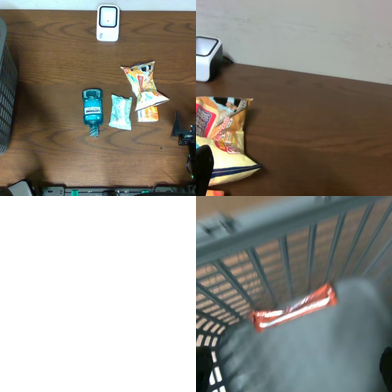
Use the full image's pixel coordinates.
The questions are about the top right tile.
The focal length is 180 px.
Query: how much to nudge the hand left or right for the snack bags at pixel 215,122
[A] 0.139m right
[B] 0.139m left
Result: [B] 0.139m left
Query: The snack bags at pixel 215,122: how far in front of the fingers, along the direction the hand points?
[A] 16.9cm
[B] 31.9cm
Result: [A] 16.9cm
